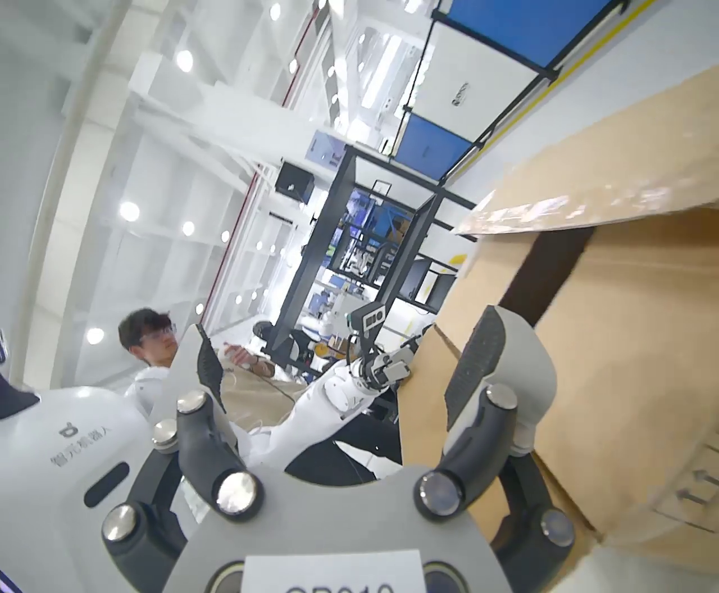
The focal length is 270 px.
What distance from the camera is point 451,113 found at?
2814 millimetres

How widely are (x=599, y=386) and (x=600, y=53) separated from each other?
2.558 m

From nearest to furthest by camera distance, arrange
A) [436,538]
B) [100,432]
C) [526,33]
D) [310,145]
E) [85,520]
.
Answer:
[436,538]
[85,520]
[100,432]
[526,33]
[310,145]

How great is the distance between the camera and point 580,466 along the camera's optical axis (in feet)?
0.390

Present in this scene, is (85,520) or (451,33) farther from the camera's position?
(451,33)

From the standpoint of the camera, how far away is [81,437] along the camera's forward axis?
1.058 feet

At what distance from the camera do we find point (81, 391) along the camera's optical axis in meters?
0.395

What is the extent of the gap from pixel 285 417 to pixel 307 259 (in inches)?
22.55

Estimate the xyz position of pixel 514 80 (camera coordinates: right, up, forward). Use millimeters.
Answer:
(1390, 1843, 2158)

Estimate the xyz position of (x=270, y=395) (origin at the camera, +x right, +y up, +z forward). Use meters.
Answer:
(-0.313, -0.386, 1.045)

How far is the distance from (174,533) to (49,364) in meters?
5.105

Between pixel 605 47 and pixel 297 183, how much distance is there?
3.703 m

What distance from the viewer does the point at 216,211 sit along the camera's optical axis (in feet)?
18.215

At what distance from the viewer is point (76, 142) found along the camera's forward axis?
2949 mm

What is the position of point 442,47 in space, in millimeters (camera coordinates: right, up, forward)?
(778, 2118, 2157)

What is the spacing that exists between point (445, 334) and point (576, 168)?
20.0cm

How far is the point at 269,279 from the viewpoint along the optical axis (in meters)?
6.534

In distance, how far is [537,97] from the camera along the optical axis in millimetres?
2172

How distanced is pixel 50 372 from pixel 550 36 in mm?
6202

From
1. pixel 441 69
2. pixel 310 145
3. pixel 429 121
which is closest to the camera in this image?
pixel 441 69

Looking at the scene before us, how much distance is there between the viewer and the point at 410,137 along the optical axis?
11.275 ft

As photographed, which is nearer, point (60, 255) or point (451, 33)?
point (451, 33)

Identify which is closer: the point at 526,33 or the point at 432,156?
the point at 526,33
